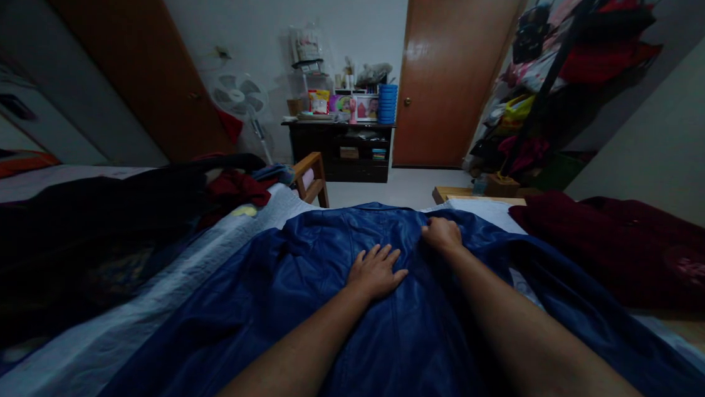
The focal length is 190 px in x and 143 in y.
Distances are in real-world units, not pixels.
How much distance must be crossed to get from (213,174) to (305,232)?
10.77 inches

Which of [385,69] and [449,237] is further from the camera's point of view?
[385,69]

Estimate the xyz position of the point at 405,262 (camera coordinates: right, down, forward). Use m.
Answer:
(0.121, 0.191, 0.431)

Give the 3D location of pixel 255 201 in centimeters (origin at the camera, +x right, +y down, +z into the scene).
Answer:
(-23.3, 1.0, 50.5)

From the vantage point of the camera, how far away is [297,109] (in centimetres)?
166.2

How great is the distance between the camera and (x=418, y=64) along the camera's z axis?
167.9 centimetres

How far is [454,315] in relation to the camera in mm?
316

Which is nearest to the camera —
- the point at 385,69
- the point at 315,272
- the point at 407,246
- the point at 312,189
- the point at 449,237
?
the point at 449,237

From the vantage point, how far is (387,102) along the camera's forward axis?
143.0cm

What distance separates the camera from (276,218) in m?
0.57

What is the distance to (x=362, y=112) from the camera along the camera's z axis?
5.482ft

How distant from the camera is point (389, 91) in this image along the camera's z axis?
1396 mm

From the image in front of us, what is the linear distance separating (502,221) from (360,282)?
0.44 m

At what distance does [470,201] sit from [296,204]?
22.59 inches

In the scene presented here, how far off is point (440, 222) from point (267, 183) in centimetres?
48.9

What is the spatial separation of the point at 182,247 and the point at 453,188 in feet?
3.85

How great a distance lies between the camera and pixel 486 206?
1.896 ft

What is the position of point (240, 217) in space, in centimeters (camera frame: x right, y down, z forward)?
(-24.2, 5.6, 45.6)

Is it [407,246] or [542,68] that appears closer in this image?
[407,246]

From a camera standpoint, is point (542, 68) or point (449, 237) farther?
point (542, 68)

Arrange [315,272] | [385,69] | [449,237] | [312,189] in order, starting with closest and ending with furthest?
1. [449,237]
2. [315,272]
3. [312,189]
4. [385,69]

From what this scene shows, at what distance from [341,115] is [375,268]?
5.111 ft

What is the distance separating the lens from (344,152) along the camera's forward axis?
69.20 inches
